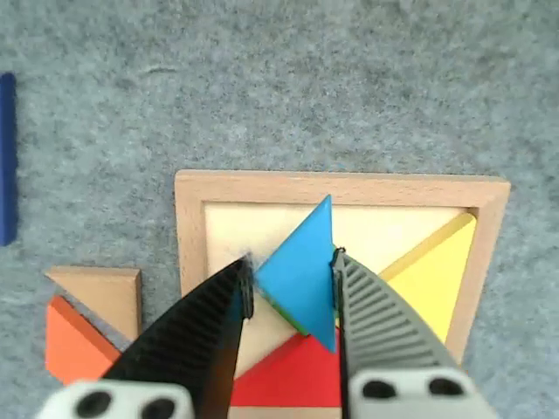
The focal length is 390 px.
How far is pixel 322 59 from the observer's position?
0.134 m

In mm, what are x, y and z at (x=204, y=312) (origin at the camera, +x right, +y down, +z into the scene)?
(-20, 27, 104)

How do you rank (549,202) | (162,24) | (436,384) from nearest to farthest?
1. (436,384)
2. (162,24)
3. (549,202)

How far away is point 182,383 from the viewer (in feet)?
0.265

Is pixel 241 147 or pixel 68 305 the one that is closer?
pixel 241 147

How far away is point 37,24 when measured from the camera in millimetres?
129

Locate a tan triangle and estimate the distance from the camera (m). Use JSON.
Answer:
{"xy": [106, 292], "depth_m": 0.158}

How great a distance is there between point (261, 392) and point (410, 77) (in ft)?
0.473

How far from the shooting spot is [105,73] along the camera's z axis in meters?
0.135

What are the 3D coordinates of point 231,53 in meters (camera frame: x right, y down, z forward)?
(-0.016, -0.053, 0.133)

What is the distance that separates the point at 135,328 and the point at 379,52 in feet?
0.467

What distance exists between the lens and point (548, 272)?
0.167m

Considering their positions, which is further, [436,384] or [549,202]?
[549,202]

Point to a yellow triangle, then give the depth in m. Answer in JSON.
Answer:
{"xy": [432, 279], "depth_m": 0.157}

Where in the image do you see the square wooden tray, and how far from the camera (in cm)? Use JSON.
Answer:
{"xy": [341, 187], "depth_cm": 14.6}

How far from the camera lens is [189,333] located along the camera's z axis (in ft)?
0.314

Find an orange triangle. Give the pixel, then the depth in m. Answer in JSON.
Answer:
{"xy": [74, 350], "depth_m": 0.169}

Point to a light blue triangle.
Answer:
(301,275)

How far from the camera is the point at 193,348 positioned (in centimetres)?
9.1

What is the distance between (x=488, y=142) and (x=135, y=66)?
0.128 m

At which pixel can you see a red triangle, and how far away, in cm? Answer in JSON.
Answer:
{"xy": [293, 371], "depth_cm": 17.3}

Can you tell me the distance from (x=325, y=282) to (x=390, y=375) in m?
0.056

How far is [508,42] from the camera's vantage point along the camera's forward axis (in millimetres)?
132
